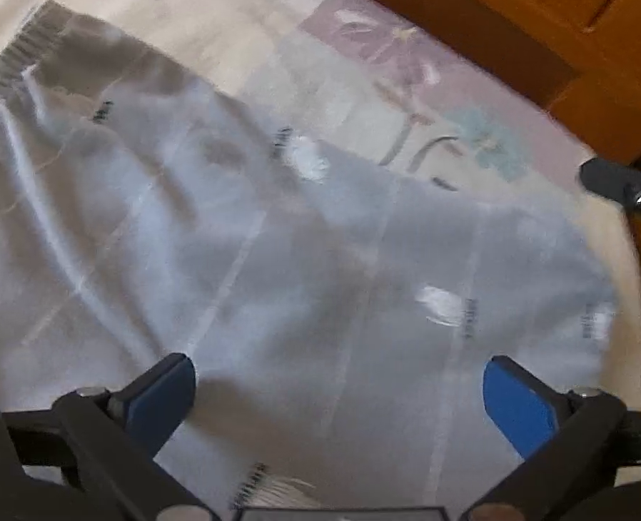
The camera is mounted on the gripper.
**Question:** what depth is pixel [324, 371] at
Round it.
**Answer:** From the viewpoint of this photo, pixel [324, 371] is 7 inches away.

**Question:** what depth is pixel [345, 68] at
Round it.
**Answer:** From the viewpoint of this photo, pixel [345, 68] is 12 inches away.

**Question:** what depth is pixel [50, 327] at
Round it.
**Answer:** From the viewpoint of this photo, pixel [50, 327] is 6 inches away.

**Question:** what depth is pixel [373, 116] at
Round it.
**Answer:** From the viewpoint of this photo, pixel [373, 116] is 12 inches away.

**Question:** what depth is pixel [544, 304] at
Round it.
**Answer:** From the viewpoint of this photo, pixel [544, 304] is 10 inches away.

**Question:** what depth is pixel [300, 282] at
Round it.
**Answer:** From the viewpoint of this photo, pixel [300, 282] is 8 inches away.

